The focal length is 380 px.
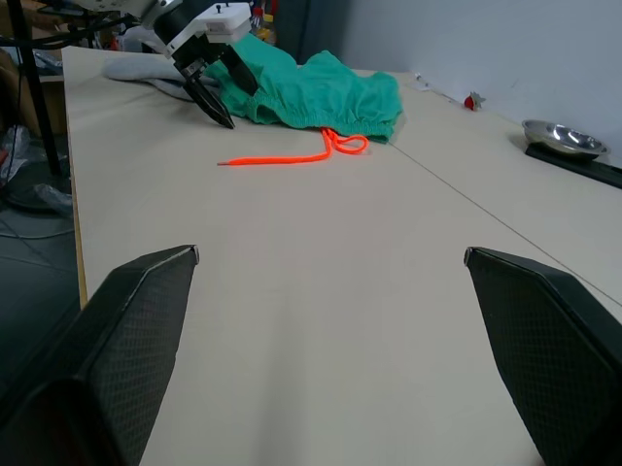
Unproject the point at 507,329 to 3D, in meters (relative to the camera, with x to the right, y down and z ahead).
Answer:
(0.042, 0.021, 0.081)

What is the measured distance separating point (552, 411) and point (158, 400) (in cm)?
7.2

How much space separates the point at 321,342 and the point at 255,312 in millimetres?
44

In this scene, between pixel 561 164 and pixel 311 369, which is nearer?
pixel 311 369

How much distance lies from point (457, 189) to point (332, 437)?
33.6 centimetres

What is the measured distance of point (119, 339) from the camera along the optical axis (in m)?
0.060

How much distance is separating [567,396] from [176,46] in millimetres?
446

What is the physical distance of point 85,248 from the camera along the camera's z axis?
254mm

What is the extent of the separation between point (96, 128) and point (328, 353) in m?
0.356

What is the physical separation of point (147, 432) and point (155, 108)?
0.485m

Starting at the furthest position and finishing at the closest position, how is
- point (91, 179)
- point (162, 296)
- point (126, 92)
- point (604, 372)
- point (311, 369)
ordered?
point (126, 92) → point (91, 179) → point (311, 369) → point (162, 296) → point (604, 372)

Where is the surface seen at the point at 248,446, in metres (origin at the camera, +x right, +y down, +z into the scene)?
(-0.028, 0.097, 0.169)

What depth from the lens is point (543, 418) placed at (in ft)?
0.225

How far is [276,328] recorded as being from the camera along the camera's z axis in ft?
0.743

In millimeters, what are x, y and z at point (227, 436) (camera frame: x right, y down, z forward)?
(-38, 93, 170)

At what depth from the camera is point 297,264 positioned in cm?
27.5

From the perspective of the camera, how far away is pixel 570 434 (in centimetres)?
6.2

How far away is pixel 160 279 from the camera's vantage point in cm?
7.7

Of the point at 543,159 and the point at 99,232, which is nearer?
the point at 99,232

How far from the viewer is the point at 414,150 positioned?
1.711ft

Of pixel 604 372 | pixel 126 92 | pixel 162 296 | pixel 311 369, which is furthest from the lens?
pixel 126 92

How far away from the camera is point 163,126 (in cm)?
44.1

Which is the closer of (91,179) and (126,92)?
(91,179)
